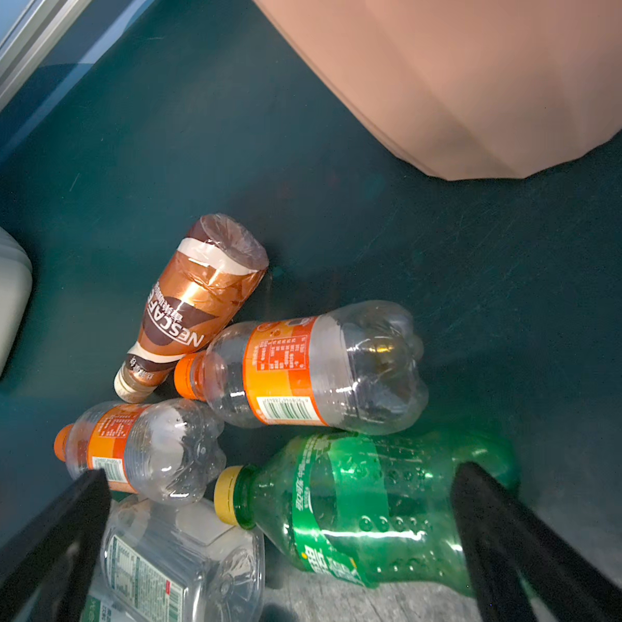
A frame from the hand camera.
If someone who confuses left with right were asked to point at the object on the left here, which would they point at, the brown bottle at [212, 275] or the green bottle at [347, 499]?
the green bottle

Suppose the lens faces south horizontally: is the brown bottle at [212, 275] more to the east or west of the image centre?
east

Sliding a ruler held flat across the picture from its bottom edge upward, which of the brown bottle at [212, 275] or the green bottle at [347, 499] does the ruler reach first?
the green bottle

